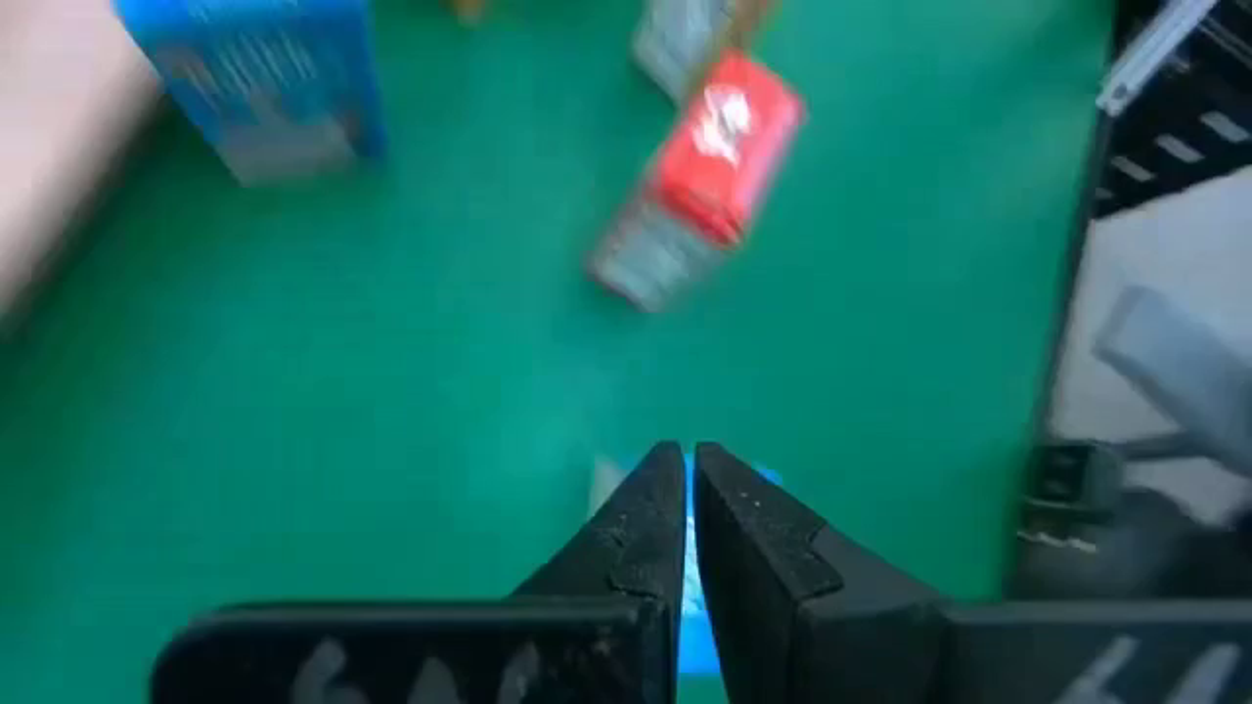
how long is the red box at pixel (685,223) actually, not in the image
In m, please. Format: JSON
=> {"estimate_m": 0.128}
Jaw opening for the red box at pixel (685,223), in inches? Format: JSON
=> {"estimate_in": 1.8}
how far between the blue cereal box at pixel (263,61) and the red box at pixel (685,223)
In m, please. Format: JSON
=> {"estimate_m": 0.169}
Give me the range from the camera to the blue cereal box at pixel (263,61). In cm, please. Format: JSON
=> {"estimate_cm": 23.1}
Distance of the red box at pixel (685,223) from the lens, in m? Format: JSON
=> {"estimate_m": 0.255}
